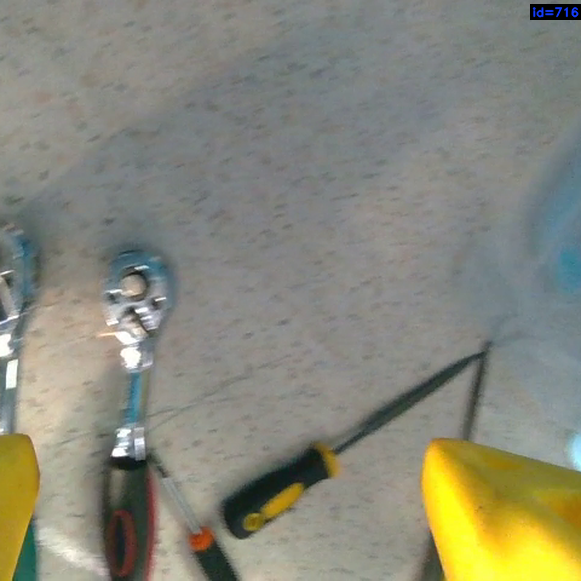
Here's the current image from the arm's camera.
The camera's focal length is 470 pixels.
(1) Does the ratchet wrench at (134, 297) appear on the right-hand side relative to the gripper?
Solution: Nope.
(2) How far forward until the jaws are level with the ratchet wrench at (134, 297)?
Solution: Approximately 85 mm.
